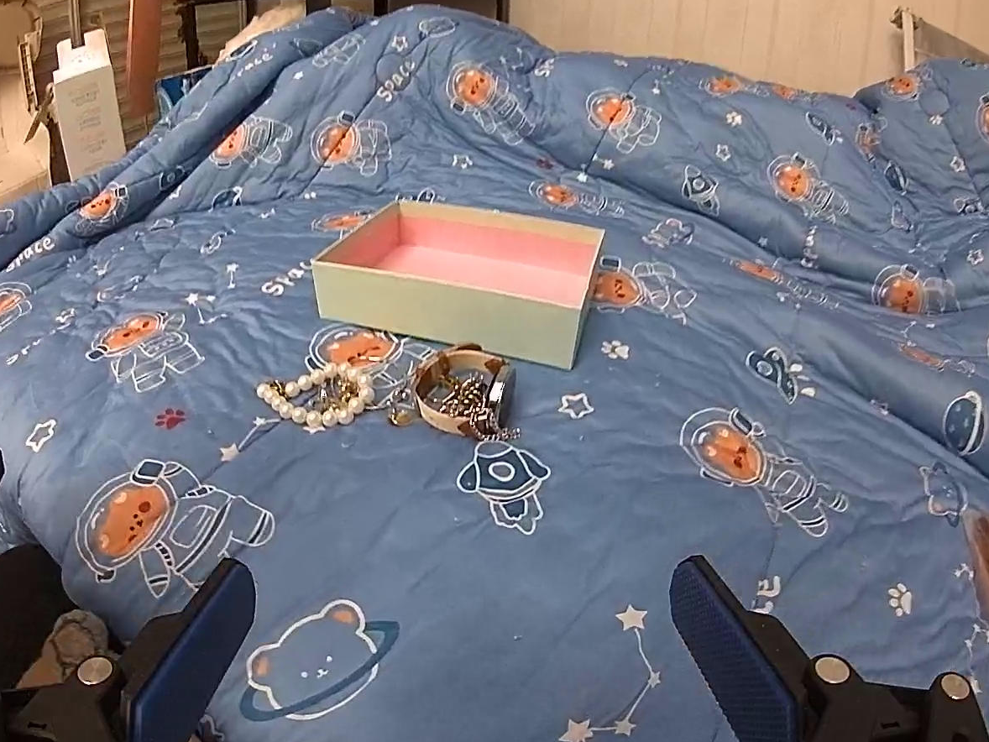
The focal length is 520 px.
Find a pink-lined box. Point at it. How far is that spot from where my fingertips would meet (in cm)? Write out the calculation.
Where the fingertips would meet: pixel (463, 553), depth: about 12.9 cm
Pink-lined box: pixel (429, 284), depth: about 34.2 cm
Ahead = object depth - fingertip depth = 34.2 - 12.9 = 21.3 cm
Right of the fingertips: about -2.1 cm
Down from the fingertips: about -12.2 cm
Distance = sqrt(ahead^2 + right^2 + down^2) = sqrt(21.3^2 + (-2.1)^2 + (-12.2)^2) = 24.6 cm
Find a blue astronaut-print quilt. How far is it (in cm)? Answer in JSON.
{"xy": [859, 326], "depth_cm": 35.0}
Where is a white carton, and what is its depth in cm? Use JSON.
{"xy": [84, 80], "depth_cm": 56.5}
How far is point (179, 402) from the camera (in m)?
0.302
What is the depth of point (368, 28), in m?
0.574
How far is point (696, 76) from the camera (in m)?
0.608
